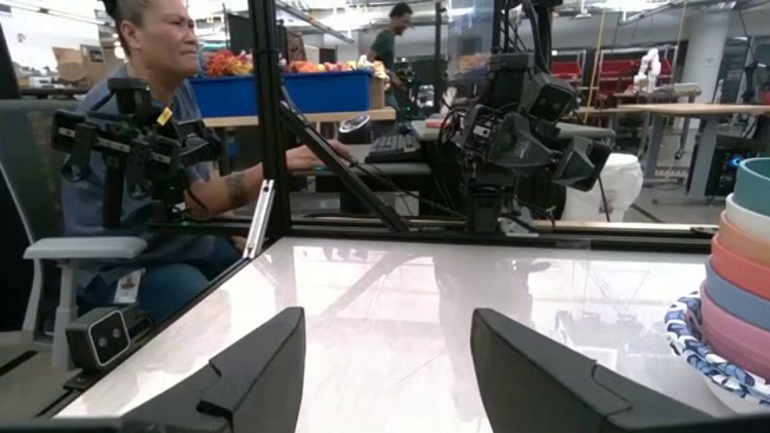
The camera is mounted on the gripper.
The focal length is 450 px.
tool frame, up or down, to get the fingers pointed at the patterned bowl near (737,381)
down
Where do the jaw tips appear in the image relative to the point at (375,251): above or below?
below
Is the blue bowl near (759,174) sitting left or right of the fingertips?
right
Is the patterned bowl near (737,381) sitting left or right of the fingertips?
right
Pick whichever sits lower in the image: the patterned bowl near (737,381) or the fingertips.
the patterned bowl near (737,381)
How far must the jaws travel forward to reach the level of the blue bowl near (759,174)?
19.5 centimeters
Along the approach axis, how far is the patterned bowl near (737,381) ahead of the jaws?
16.2 centimeters
